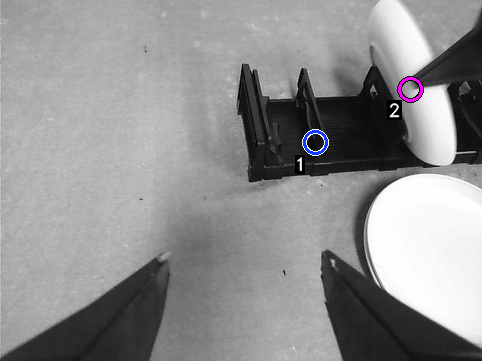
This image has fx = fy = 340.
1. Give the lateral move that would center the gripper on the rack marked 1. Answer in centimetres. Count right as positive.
+8
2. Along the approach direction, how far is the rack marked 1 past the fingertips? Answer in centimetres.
28
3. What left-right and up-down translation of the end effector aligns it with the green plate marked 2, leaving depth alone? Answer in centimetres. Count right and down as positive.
[+15, -4]
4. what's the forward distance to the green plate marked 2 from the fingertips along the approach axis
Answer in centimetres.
23
